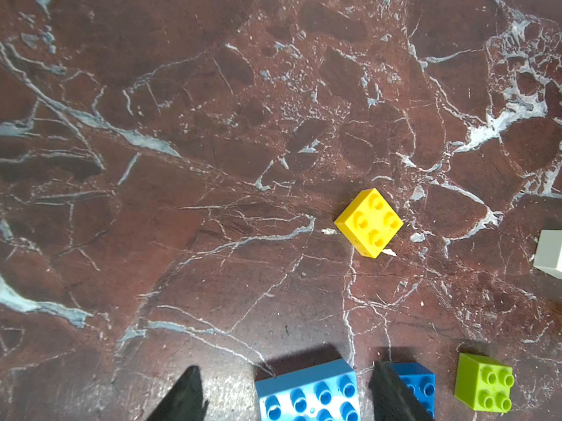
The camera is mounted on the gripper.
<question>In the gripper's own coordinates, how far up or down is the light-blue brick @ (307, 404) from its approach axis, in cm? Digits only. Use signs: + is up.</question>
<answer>-9.1</answer>
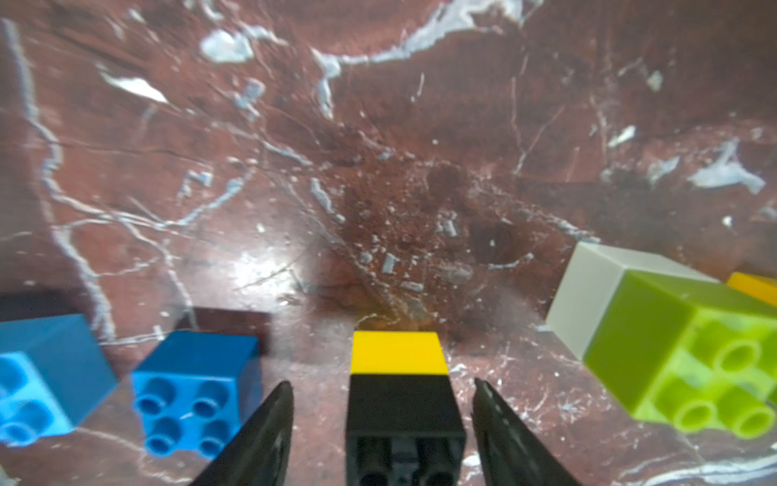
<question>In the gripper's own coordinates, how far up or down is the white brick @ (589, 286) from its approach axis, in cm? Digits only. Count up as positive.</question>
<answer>3.6</answer>
